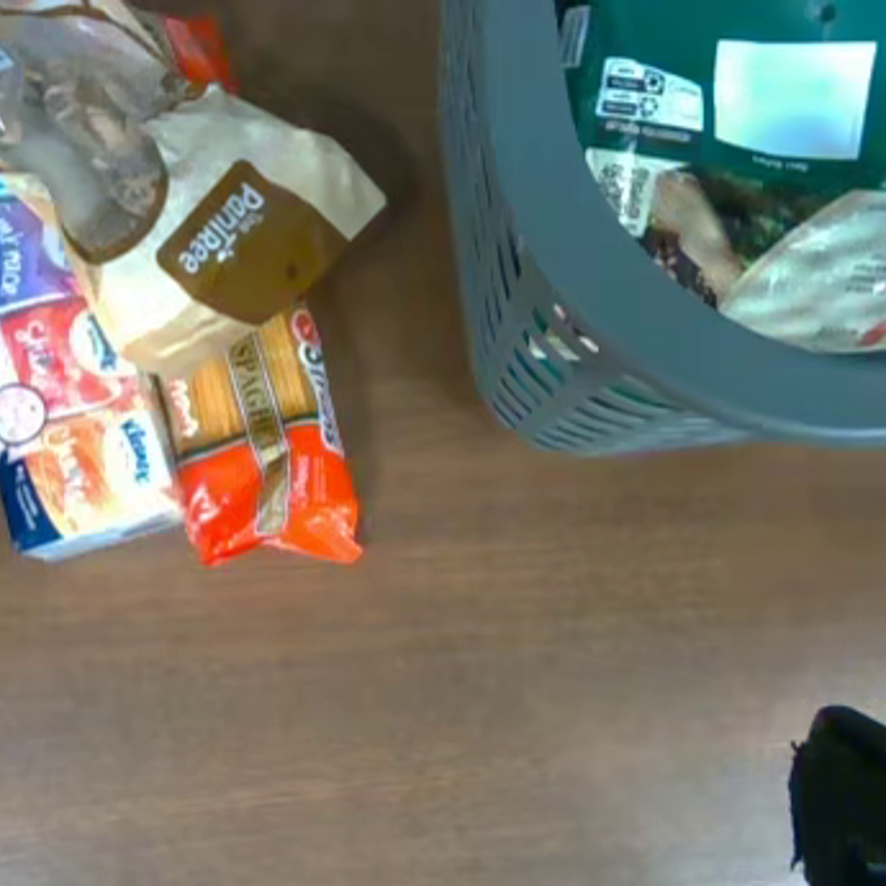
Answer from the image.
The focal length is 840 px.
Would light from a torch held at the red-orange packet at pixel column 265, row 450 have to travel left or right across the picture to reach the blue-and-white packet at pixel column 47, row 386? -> Left.
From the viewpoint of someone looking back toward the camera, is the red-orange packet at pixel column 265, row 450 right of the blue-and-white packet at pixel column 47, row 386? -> No.
